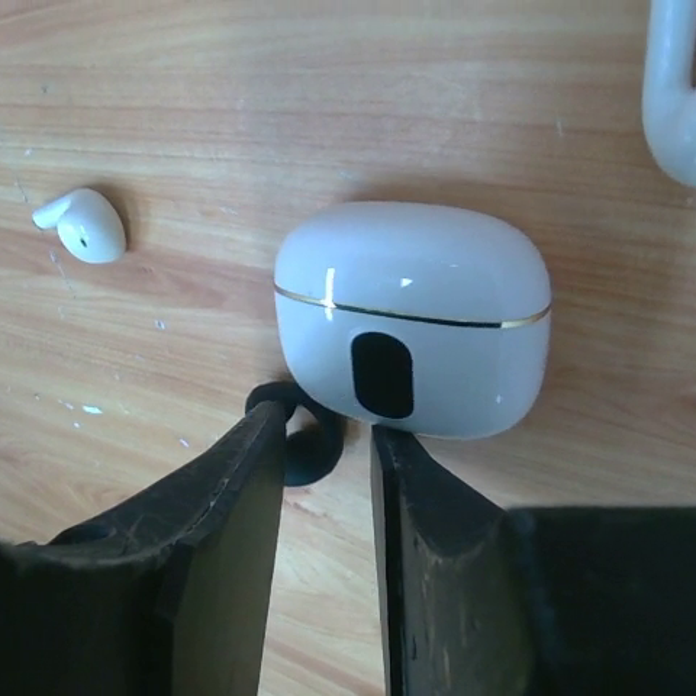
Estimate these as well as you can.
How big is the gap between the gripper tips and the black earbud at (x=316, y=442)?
Around 0.9 cm to the black earbud at (x=316, y=442).
